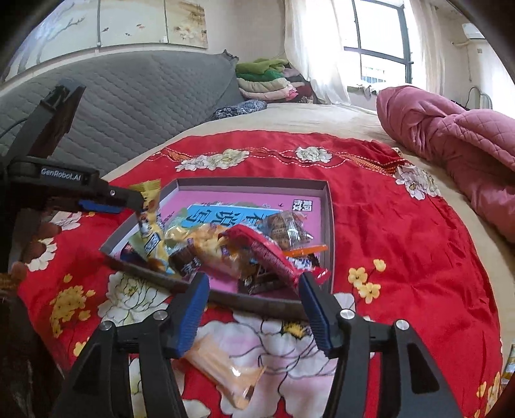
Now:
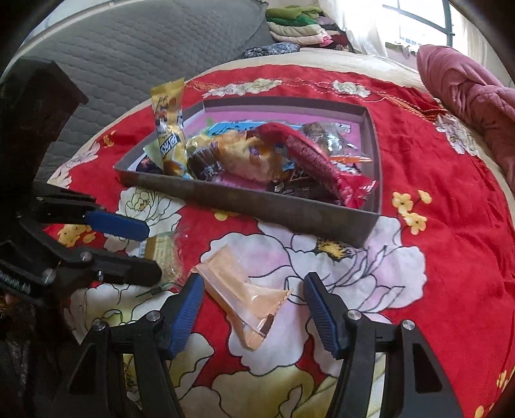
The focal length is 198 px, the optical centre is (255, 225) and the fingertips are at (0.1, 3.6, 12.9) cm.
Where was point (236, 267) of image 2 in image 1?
[219, 351]
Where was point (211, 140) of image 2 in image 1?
[187, 233]
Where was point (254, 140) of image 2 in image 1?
[225, 240]
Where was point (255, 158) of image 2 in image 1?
[226, 259]
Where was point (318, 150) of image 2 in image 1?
[278, 254]
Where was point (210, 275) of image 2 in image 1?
[200, 359]
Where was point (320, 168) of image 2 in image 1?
[279, 270]
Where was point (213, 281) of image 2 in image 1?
[203, 364]
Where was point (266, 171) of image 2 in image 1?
[236, 270]
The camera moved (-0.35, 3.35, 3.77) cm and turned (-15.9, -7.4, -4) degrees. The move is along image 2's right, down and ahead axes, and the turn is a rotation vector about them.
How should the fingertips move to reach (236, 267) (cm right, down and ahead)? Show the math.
Same point in image 1: (219, 351)
Lens distortion: too large to triangulate
Depth by eye ~ 13.0 cm
Right of the camera = (x - centre x) * depth / focal length = (236 - 255) * 13.0 / 198 = -1.2 cm
Down from the camera = (y - centre y) * depth / focal length = (267 - 225) * 13.0 / 198 = 2.8 cm
From the fingertips = (right, down, depth) - fingertips = (-1.2, 2.8, 13.0) - (0.1, 3.6, 12.9) = (-1.3, -0.8, 0.1) cm
Would closing now pinch that exact spot? yes
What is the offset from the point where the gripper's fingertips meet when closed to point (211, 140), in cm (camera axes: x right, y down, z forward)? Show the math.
Same point in image 1: (187, 233)
Lens distortion: too large to triangulate
Depth by eye ~ 19.9 cm
Right of the camera ~ -4.7 cm
Down from the camera ~ -9.3 cm
From the fingertips = (right, down, depth) - fingertips = (-4.7, -9.3, 19.9) - (0.1, 3.6, 12.9) = (-4.8, -12.9, 7.0) cm
Would closing now pinch that exact spot? no
